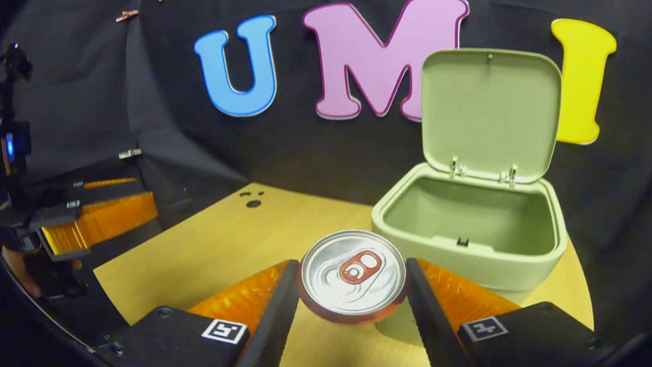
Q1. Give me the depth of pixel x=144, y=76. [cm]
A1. 71.2cm

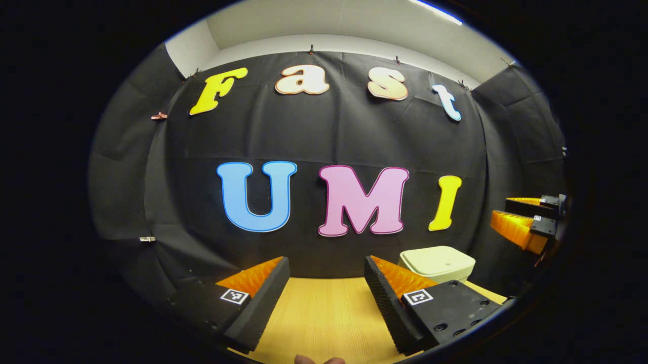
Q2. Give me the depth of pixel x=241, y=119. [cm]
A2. 56.3cm

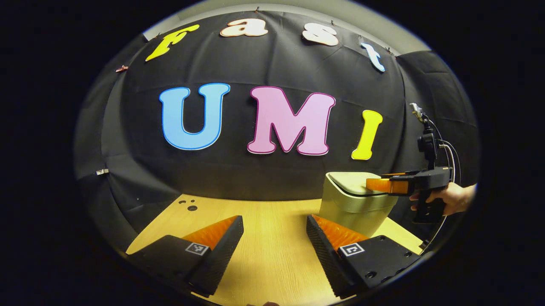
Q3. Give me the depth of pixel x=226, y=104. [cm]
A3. 45.9cm

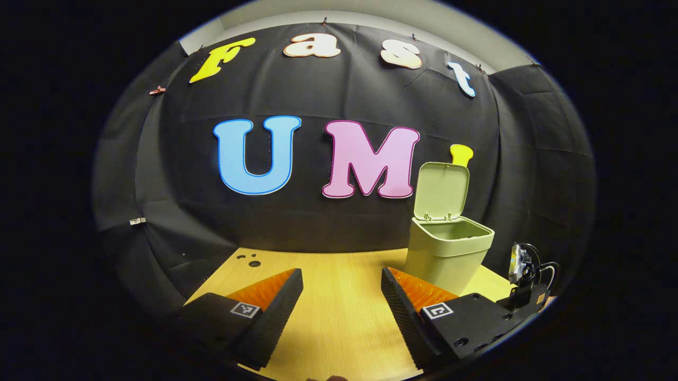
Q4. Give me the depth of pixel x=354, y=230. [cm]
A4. 67.2cm

